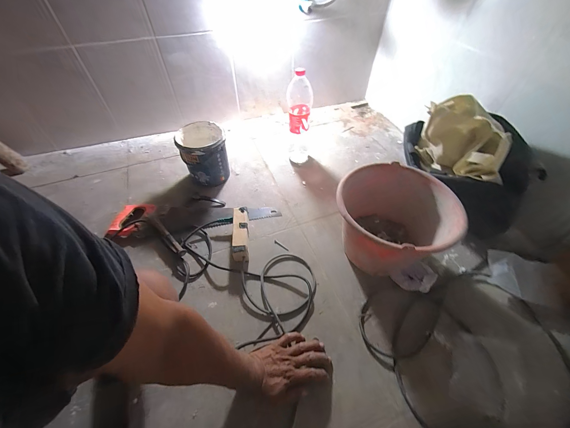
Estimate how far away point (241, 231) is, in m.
0.70
